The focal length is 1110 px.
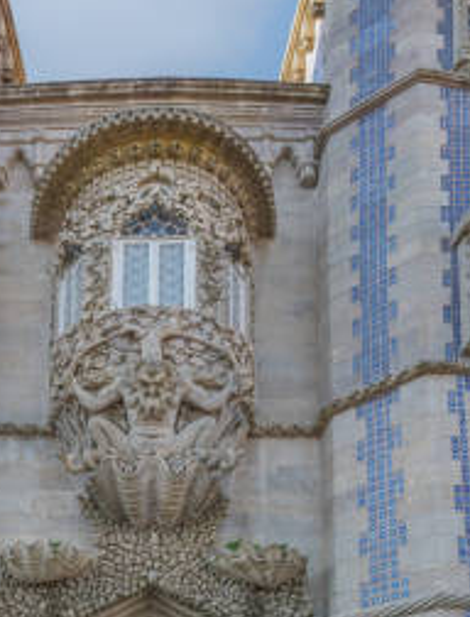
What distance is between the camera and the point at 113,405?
649 inches

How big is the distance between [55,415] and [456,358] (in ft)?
20.3

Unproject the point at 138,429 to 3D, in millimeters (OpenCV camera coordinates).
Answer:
(-1419, 1780, 16175)

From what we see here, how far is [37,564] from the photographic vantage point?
16233 millimetres

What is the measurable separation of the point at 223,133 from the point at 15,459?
6259 millimetres

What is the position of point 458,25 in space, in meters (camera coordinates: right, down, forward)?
(3.51, -4.43, 18.30)

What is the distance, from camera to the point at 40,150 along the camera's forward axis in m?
19.1

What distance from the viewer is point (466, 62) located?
1780cm

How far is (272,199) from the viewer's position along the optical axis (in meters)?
19.0

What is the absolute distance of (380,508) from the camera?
15.9 meters

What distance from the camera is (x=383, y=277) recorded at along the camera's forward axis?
56.0 feet

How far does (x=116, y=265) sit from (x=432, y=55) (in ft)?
19.4

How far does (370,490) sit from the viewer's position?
52.8 feet

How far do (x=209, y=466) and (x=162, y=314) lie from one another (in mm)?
2381

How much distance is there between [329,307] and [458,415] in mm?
3132

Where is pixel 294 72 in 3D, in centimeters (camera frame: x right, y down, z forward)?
(119, -475, 2313)

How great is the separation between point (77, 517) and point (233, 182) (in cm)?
615

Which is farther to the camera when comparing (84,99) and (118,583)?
(84,99)

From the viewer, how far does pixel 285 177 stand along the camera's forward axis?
64.0 ft

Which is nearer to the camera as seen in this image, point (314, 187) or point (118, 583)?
point (118, 583)

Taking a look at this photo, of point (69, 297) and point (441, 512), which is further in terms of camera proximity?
point (69, 297)
